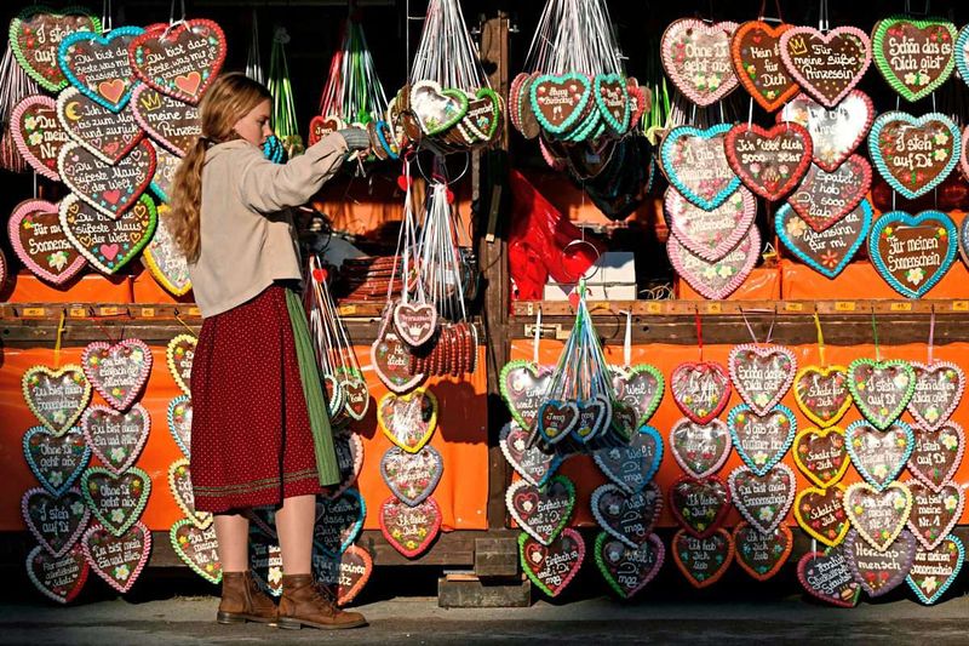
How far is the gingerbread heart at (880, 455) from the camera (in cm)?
989.6
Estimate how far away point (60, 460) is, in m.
9.834
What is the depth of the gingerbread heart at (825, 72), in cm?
991.7
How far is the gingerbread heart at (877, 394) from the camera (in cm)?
987.5
